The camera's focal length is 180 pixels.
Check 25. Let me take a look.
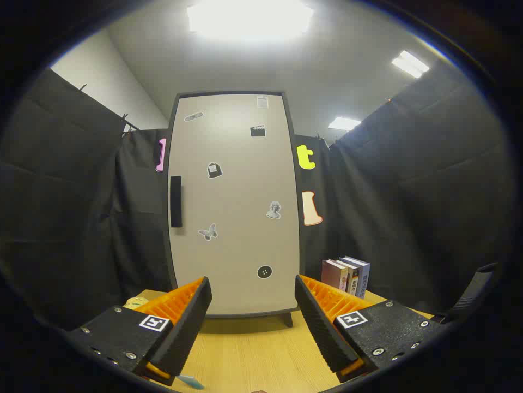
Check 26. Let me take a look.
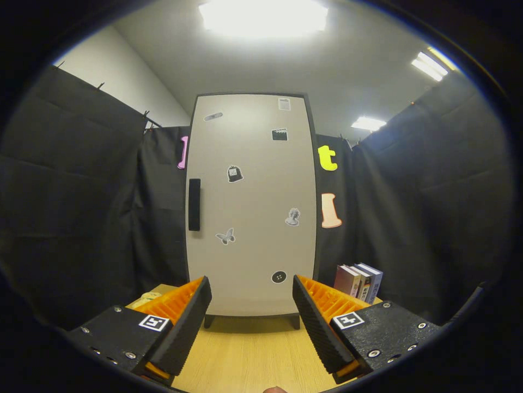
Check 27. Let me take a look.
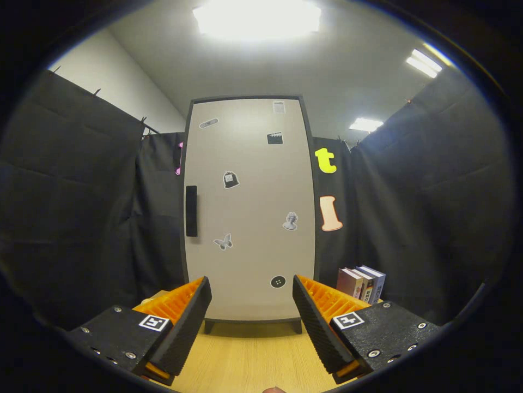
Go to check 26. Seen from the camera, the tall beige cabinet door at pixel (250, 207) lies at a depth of 18.0 in.
